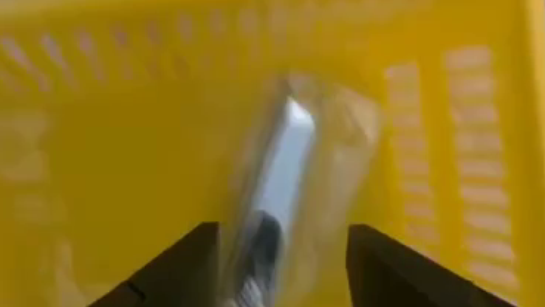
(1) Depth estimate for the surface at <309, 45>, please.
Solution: 5.3 in
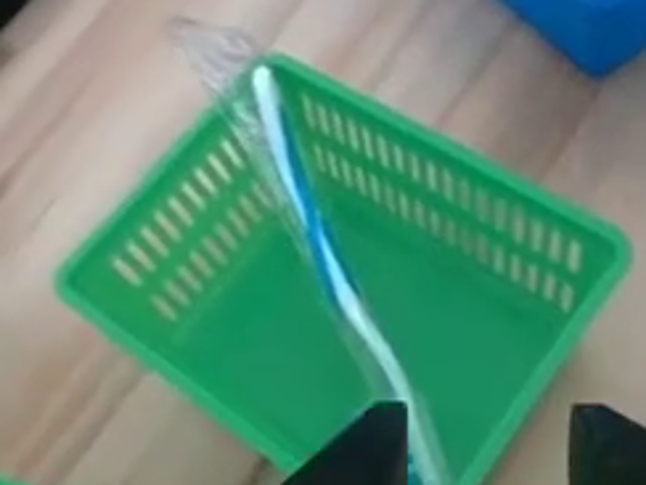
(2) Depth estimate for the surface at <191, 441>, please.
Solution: 12.2 in
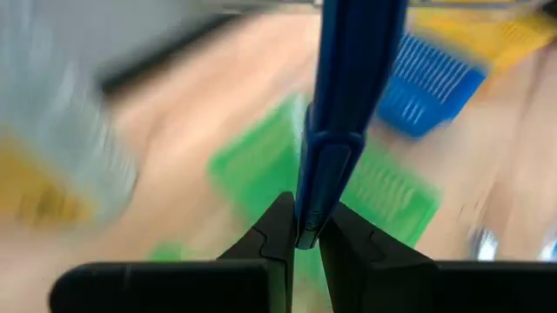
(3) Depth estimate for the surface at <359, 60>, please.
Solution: 1.6 in
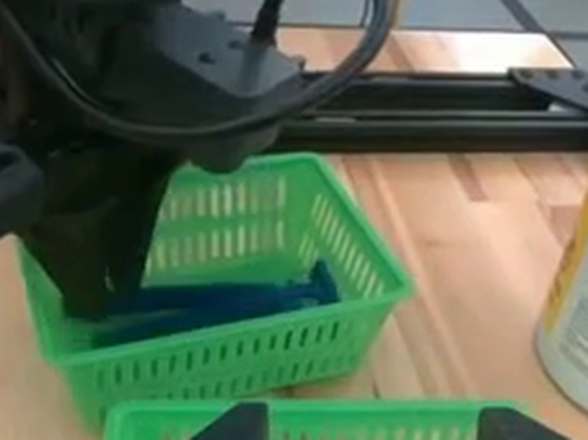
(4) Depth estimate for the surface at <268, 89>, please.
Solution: 10.8 in
